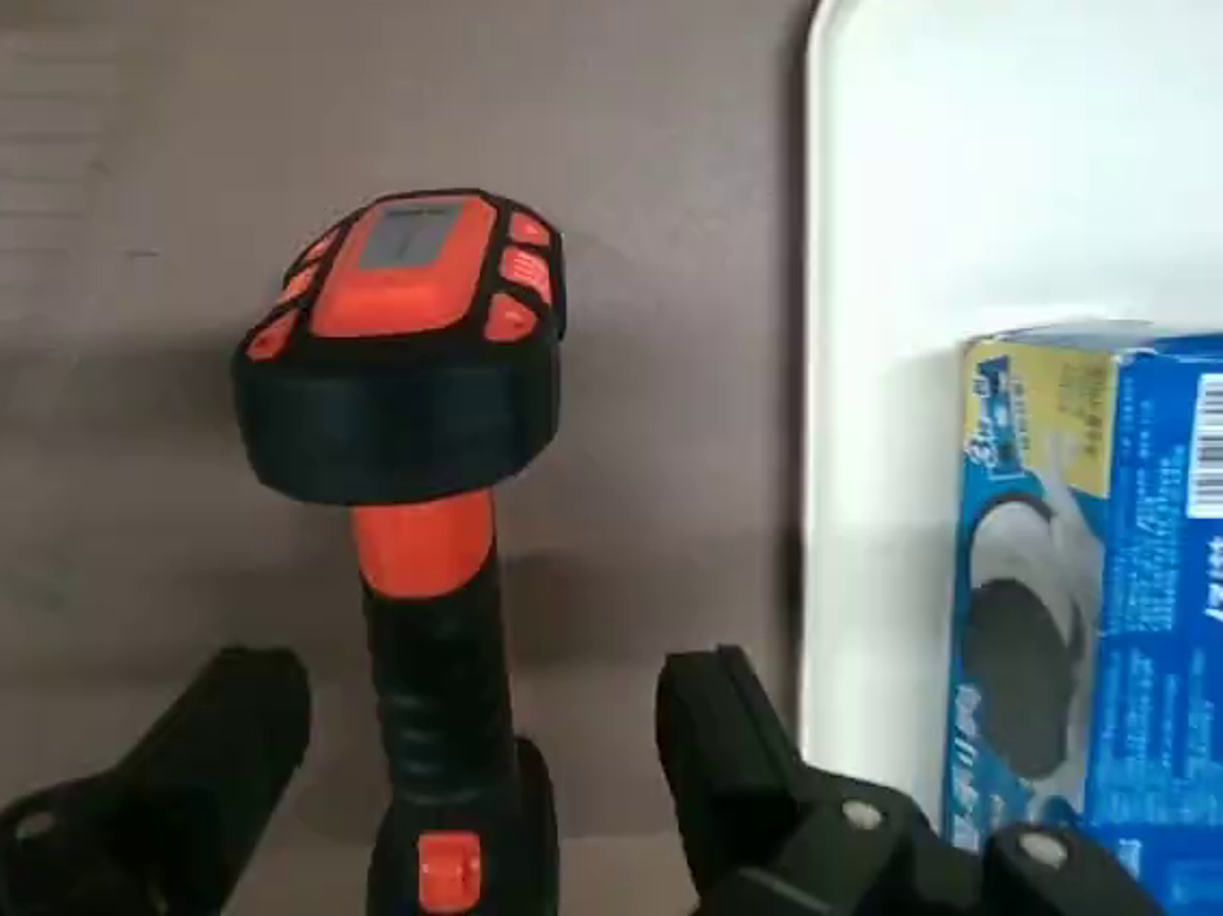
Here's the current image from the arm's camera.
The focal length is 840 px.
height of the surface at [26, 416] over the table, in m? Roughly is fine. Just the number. 0.00
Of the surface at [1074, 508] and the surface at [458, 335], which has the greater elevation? surface at [458, 335]
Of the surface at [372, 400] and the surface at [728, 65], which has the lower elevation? surface at [728, 65]
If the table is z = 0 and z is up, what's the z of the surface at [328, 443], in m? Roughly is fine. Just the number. 0.10
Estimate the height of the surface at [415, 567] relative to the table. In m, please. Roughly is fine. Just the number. 0.08
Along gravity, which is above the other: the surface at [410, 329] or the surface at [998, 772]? surface at [410, 329]
